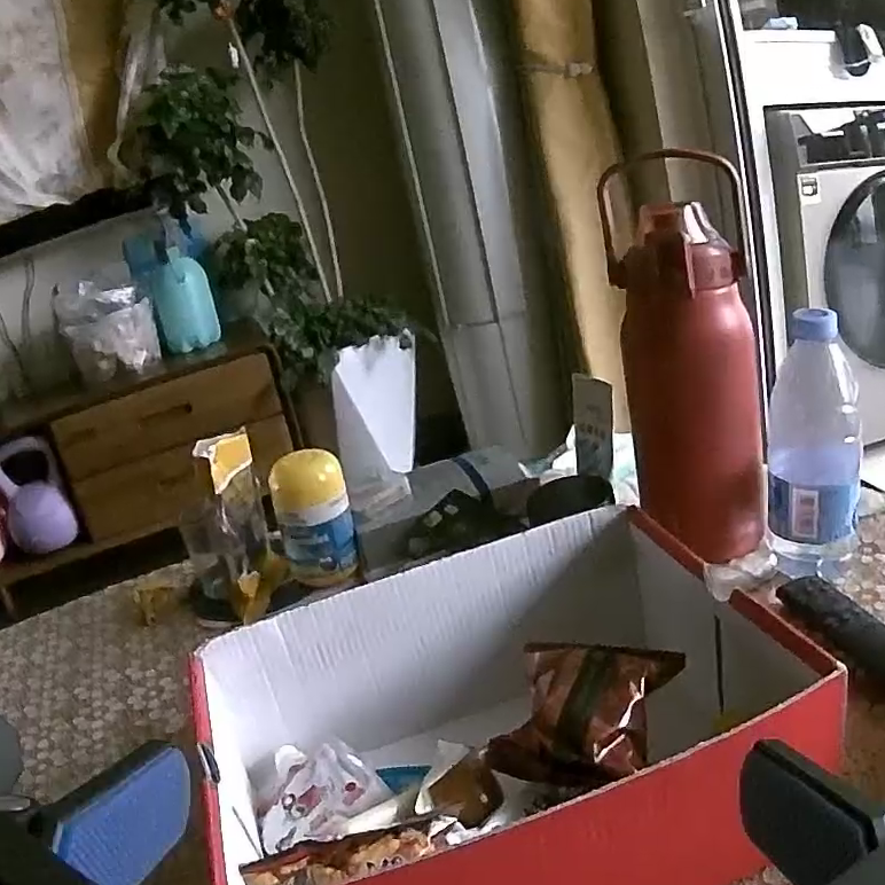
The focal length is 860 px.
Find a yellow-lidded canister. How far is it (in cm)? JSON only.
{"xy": [312, 506], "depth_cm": 67.7}
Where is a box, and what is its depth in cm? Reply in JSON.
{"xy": [407, 660], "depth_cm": 50.5}
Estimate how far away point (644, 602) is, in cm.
53.0
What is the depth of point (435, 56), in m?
1.540
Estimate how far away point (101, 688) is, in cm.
64.6
